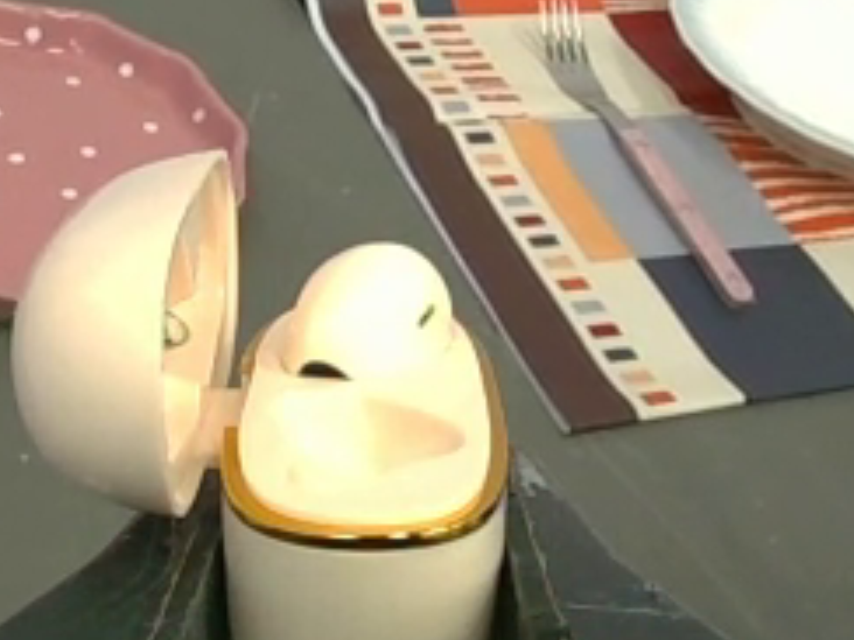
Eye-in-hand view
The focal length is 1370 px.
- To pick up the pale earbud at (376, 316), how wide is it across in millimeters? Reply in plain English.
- A gripper closing on the pale earbud at (376, 316) needs an opening of about 14 mm.
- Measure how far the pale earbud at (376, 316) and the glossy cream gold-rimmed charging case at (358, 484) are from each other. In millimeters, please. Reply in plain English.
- The distance separating the pale earbud at (376, 316) and the glossy cream gold-rimmed charging case at (358, 484) is roughly 22 mm.
